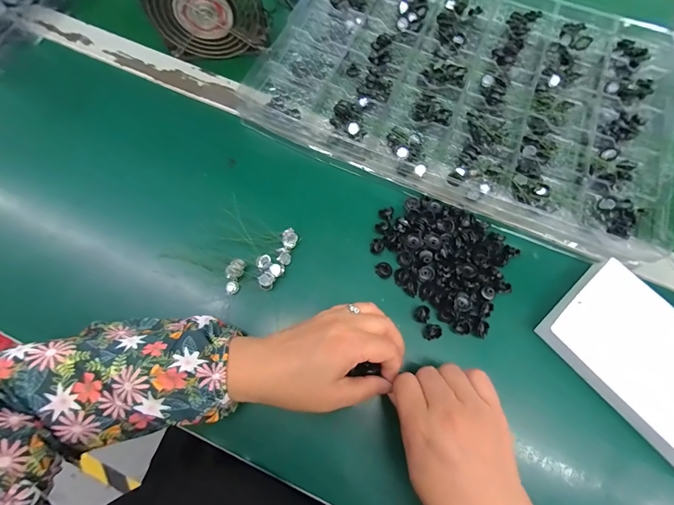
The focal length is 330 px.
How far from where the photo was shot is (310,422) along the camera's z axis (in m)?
0.320

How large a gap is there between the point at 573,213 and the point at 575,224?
1.1cm

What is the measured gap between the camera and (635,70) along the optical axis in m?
0.397

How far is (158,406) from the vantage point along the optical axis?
231 millimetres

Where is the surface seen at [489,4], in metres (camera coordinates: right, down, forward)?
(0.193, -0.315, 0.424)

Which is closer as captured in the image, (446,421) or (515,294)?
(446,421)

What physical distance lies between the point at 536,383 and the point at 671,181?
0.240 m

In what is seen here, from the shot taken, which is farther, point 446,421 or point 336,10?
point 336,10

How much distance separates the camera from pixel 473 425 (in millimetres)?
223

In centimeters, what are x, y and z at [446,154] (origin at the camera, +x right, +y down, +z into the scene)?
(11.7, -10.4, 35.6)

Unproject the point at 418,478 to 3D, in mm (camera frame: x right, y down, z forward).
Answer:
(55, 152, 225)

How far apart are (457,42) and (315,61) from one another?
0.174m

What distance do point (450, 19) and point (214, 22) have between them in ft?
0.930

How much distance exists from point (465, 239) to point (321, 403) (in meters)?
0.206

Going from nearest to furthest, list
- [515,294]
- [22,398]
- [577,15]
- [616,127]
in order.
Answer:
[22,398] < [515,294] < [616,127] < [577,15]

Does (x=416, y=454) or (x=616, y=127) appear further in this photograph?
(x=616, y=127)

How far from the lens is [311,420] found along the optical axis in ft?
1.053

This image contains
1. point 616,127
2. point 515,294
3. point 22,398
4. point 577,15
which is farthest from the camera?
point 577,15

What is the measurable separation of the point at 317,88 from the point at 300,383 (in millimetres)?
310

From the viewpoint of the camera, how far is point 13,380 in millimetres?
224

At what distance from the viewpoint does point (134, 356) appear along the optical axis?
237 mm

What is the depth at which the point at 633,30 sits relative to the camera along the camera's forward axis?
0.412 meters

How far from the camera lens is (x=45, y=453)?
0.714 ft
